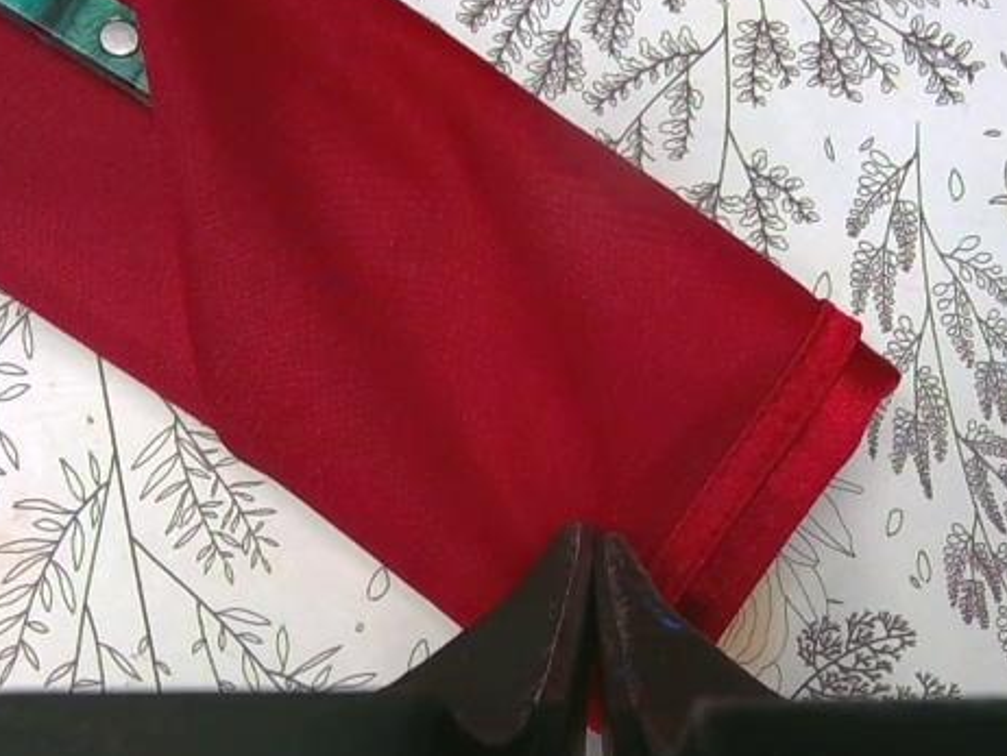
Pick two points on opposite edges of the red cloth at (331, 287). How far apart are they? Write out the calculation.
Physical span ≈ 8.2 cm
Endpoints: (226, 438), (487, 68)
Span in the image = √((487 − 226)² + (438 − 68)²) = 453 px
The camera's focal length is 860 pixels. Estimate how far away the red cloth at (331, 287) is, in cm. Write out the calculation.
Distance = focal length × physical span ÷ span in the image = 860 × 8.2 ÷ 453 = 15.6 cm
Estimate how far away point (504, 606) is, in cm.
10.4
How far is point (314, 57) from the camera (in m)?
0.15
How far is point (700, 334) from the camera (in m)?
0.15
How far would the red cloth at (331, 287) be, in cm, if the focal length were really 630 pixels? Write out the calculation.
Distance = focal length × physical span ÷ span in the image = 630 × 8.2 ÷ 453 = 11.4 cm
